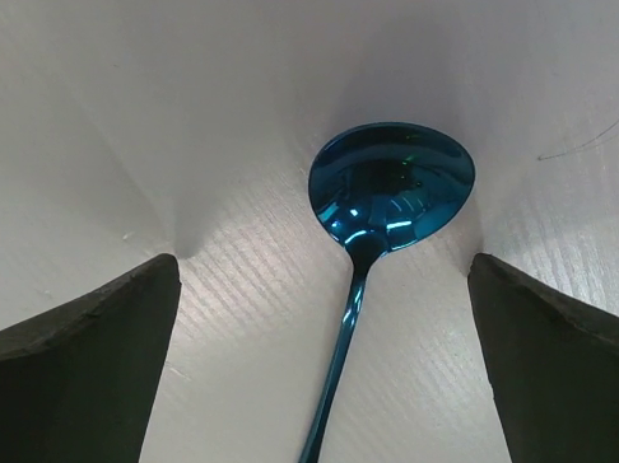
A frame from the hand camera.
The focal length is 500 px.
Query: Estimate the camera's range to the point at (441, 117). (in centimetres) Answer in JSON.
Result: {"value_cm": 12.5}
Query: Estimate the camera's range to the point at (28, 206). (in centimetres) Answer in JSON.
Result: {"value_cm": 15.0}
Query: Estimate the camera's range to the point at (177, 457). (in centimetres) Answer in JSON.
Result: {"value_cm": 21.8}
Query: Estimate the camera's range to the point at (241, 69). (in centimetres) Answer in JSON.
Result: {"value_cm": 12.2}
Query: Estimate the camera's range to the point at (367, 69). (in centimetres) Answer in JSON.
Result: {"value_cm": 11.9}
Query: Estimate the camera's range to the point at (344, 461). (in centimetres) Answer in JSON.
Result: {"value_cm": 21.2}
